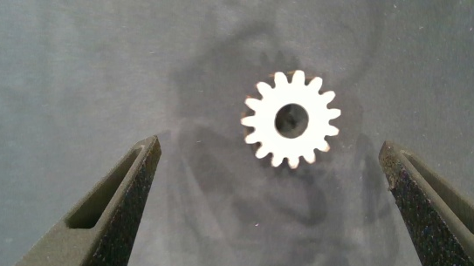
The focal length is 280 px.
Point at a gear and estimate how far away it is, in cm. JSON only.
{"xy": [295, 92], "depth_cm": 11.3}
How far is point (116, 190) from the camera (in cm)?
9.4
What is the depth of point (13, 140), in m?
0.143
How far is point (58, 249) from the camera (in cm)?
6.9
